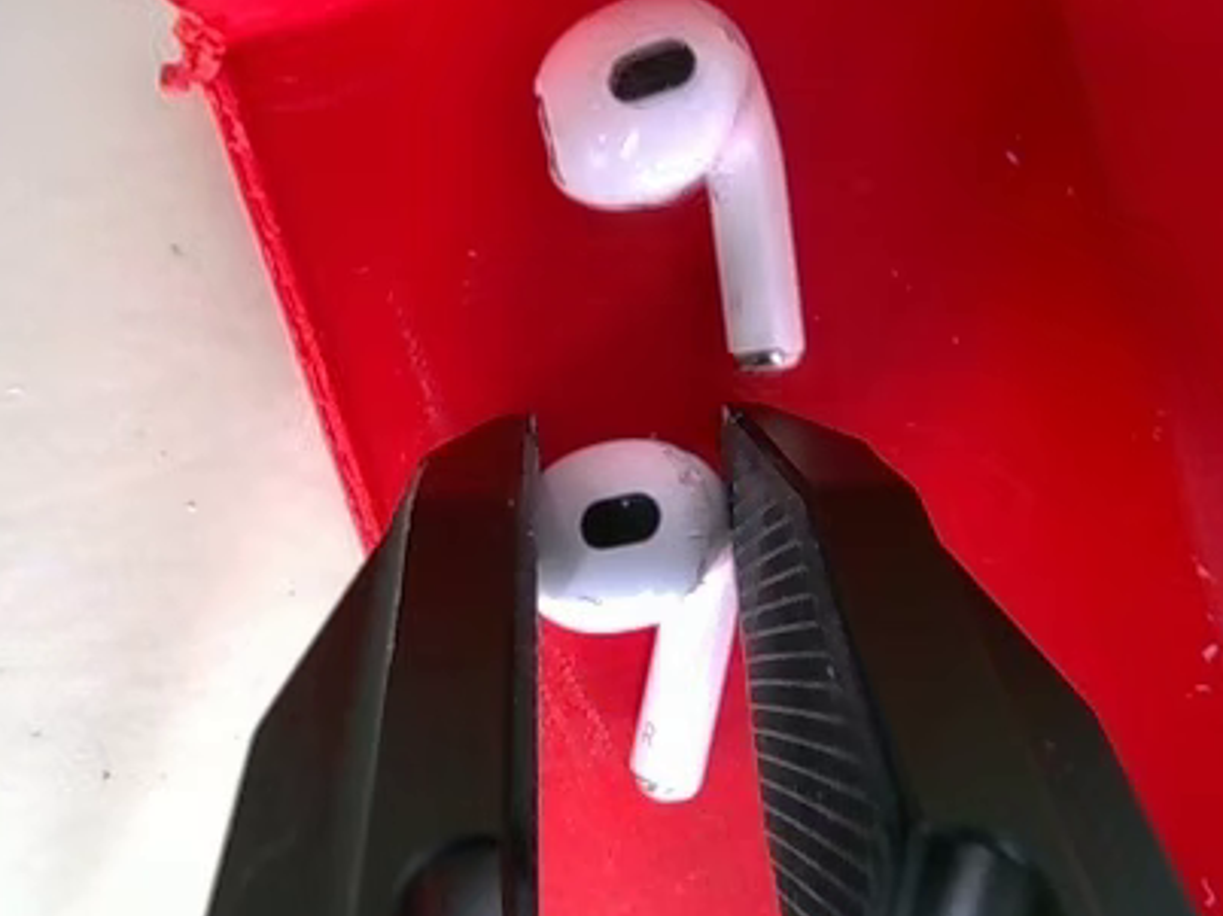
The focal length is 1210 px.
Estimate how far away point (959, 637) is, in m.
0.067
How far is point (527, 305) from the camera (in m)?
0.108
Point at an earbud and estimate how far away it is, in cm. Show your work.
Position in the image: (652, 86)
Endpoints: (603, 209), (783, 164)
Size in the image = √((783 − 603)² + (209 − 164)²) = 186 px
True size ≈ 1.6 cm
Depth = focal length × true size ÷ size in the image = 1210 × 1.6 ÷ 186 = 10.4 cm
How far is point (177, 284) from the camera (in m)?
0.107
